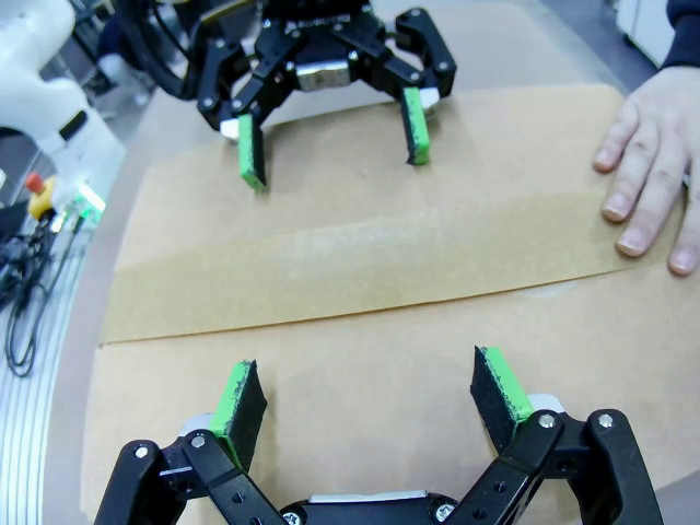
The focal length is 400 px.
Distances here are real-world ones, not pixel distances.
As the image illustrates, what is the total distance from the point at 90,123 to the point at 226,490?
0.610 m

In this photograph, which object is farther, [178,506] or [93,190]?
[93,190]

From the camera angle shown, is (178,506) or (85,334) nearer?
(178,506)

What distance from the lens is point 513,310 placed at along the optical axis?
0.163m

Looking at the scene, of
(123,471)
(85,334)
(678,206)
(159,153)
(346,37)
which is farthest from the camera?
(159,153)

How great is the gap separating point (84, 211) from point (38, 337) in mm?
222

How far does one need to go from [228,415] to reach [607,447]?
11.6 cm

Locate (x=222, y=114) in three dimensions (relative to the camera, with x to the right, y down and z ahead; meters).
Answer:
(-0.081, -0.099, 0.231)

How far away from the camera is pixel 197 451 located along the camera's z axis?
102mm

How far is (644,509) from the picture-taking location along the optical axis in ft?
0.205

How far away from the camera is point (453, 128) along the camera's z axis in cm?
22.9

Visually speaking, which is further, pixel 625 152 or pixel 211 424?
pixel 625 152

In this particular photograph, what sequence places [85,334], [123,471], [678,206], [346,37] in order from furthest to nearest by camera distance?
[85,334]
[346,37]
[678,206]
[123,471]

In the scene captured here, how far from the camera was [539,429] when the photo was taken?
9.7 centimetres

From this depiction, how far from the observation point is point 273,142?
257 mm

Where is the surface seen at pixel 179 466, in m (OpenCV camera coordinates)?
(-0.051, 0.059, 0.102)

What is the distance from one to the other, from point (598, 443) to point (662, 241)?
0.471ft

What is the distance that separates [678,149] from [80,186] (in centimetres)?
72.9

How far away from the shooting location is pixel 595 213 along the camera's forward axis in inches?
7.22

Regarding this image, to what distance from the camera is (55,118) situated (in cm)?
42.0

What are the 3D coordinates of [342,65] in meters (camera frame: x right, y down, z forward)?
(-0.005, -0.132, 0.232)

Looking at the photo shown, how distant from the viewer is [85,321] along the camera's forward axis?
1.072 feet

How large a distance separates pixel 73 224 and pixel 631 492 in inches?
28.99
